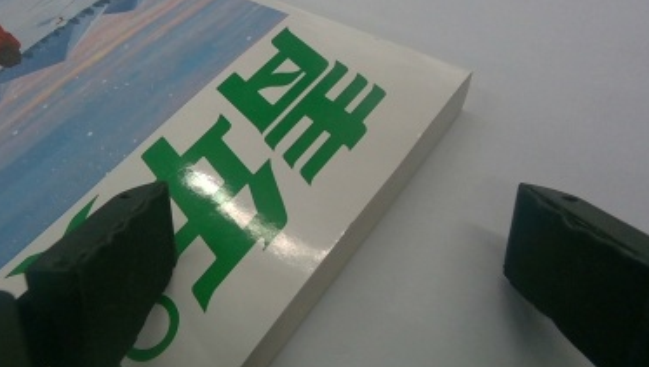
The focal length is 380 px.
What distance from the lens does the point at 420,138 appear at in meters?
0.108

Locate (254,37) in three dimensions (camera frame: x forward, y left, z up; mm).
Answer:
(141, 26, 55)

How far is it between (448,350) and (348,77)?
8.4 centimetres

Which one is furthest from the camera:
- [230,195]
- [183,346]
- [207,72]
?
[207,72]

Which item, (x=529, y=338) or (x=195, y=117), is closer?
(x=529, y=338)

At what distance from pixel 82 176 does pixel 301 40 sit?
0.285 feet

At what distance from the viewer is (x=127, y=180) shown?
0.113m

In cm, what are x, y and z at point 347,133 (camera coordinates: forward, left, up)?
(11.1, -0.7, 1.5)

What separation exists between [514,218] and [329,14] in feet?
0.407

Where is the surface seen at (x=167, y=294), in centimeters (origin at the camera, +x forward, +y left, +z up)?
(9.2, 3.9, -2.7)

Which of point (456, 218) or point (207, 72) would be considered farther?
point (207, 72)

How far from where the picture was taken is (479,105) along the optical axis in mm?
133

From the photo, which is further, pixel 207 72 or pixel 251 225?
pixel 207 72

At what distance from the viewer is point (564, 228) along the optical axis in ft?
0.236

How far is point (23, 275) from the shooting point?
0.327 feet

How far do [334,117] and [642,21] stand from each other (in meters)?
0.124

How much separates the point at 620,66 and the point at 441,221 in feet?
0.291

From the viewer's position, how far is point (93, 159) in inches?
4.68

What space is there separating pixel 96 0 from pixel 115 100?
0.247 feet

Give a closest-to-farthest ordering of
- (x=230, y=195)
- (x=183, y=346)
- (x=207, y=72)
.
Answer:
(x=183, y=346)
(x=230, y=195)
(x=207, y=72)

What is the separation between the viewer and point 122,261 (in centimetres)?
6.6

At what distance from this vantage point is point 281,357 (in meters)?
0.098

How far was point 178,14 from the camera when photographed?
156 millimetres
